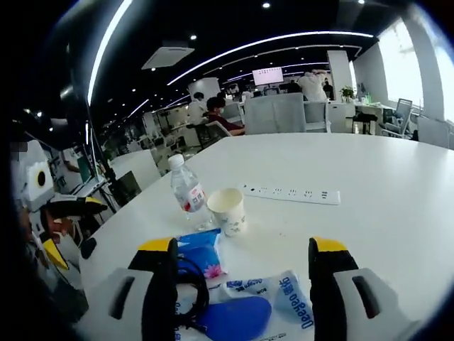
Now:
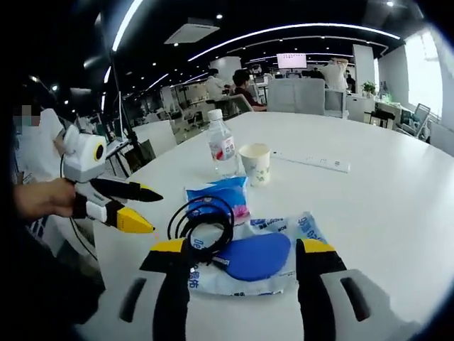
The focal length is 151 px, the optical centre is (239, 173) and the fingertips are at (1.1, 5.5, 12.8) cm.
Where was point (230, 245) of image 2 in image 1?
[207, 309]
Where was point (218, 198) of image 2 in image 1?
[189, 261]
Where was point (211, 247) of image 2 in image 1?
[188, 313]
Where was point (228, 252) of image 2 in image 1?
[206, 316]
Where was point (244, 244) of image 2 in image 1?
[221, 309]
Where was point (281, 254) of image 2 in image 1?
[261, 320]
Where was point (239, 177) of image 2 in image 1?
[211, 231]
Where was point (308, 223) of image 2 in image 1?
[290, 285]
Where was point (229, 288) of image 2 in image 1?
out of view
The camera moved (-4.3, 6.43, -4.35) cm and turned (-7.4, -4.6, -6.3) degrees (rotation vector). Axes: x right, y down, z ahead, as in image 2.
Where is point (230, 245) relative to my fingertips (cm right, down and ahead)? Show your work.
Same point in image 1: (207, 309)
Lens distortion: too large to triangulate
Depth by eye ≈ 22.8 cm
Right of the camera ≈ -1.5 cm
Down from the camera ≈ 11.9 cm
From the fingertips = (right, down, depth) − fingertips = (-1.5, 11.9, 22.8) − (1.1, 5.5, 12.8) = (-2.6, 6.4, 10.0) cm
Between the fingers? no
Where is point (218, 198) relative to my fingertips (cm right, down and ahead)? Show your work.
Same point in image 1: (189, 261)
Lens distortion: too large to triangulate
Depth by eye ≈ 29.5 cm
Right of the camera ≈ -4.2 cm
Down from the camera ≈ 5.0 cm
From the fingertips = (right, down, depth) − fingertips = (-4.2, 5.0, 29.5) − (1.1, 5.5, 12.8) = (-5.3, -0.5, 16.7) cm
Between the fingers? no
